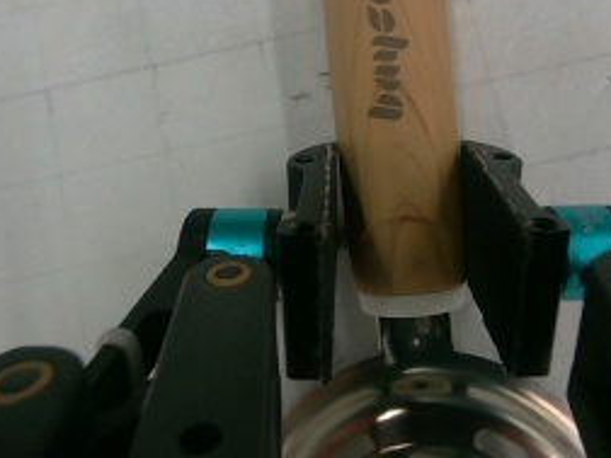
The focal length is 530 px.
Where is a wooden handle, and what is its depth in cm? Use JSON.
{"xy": [384, 10], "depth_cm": 8.5}
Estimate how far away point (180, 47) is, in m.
0.116
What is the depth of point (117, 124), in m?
0.114
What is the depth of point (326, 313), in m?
0.071
